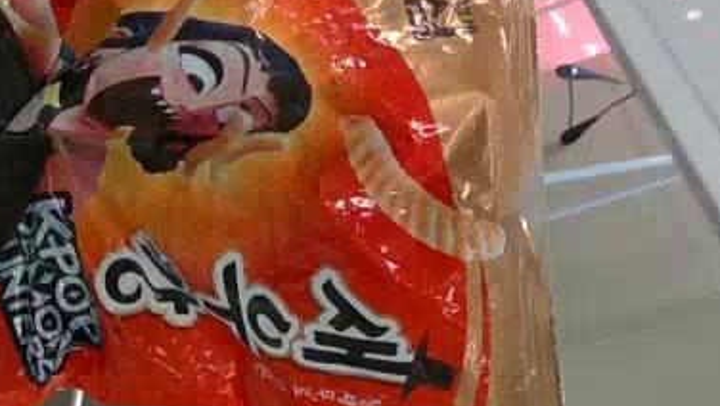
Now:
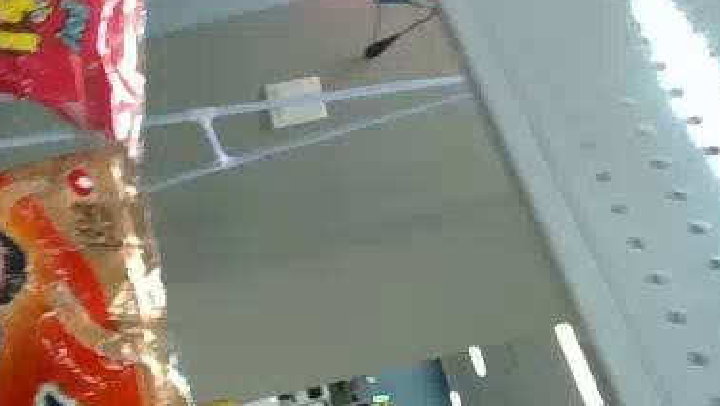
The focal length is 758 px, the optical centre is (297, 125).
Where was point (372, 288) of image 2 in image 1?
[588, 399]
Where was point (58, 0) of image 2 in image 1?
hidden
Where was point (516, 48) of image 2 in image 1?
[714, 66]
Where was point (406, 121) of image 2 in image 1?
[614, 209]
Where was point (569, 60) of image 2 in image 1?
out of view
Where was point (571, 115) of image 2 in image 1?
out of view
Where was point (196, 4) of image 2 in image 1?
hidden
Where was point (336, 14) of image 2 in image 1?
hidden
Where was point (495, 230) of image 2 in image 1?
out of view
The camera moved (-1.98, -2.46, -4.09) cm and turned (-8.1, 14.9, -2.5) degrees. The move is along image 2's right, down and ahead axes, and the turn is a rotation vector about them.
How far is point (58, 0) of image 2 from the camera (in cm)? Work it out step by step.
In image 1: hidden, so can't triangulate
Depth ≈ 36.7 cm
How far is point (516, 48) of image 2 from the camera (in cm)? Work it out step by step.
In image 1: (714, 66)
Lens distortion: small
Without the rotation = (714, 66) rotated by (8.1, -14.9, 2.5) degrees = (494, -20)
Shift in y = -20 - 48 = -68 px
Pixels from centre = -20 - 125 = -145 px
Depth = (focal length · move down - pixels from centre · move ahead) / shift = (758 · (-2.46) - (-145) · (-4.09)) / (-68) = (-1864.68 - 593.05) / (-68) = -2457.73 / (-68) = 36.1 cm
